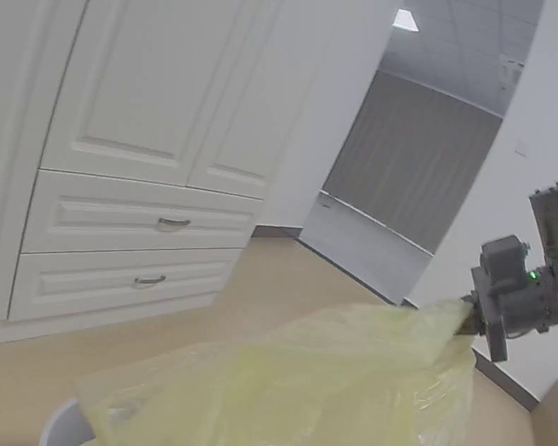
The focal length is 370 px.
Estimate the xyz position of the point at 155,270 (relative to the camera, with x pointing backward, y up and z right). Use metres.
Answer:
(-0.964, -0.130, -0.334)

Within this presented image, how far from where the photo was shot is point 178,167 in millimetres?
852

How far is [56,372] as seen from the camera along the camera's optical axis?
0.673 m

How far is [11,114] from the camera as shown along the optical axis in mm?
475

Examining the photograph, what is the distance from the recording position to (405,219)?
665.3 cm

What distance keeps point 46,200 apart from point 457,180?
6.896m

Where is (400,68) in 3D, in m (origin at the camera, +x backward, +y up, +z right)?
(-6.493, 2.686, 2.234)

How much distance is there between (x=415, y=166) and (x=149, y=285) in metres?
6.381

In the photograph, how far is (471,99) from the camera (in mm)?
6127

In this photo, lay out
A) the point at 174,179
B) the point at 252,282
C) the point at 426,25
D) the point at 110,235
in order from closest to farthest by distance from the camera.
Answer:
the point at 110,235
the point at 174,179
the point at 252,282
the point at 426,25

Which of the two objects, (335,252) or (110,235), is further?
(335,252)

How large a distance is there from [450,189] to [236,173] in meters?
6.293

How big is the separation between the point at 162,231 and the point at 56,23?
1.853ft

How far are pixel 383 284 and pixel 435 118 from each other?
15.001 ft

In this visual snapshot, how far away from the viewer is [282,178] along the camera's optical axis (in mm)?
2433

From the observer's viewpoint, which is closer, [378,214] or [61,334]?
[61,334]

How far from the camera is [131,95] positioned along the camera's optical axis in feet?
2.148

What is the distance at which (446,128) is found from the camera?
6.475 metres

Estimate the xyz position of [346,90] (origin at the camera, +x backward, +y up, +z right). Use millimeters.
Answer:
(-2566, 901, 490)

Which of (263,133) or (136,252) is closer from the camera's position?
(136,252)

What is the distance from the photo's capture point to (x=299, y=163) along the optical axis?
8.275ft

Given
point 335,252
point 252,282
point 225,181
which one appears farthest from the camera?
point 335,252

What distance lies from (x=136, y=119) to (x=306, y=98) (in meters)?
0.619
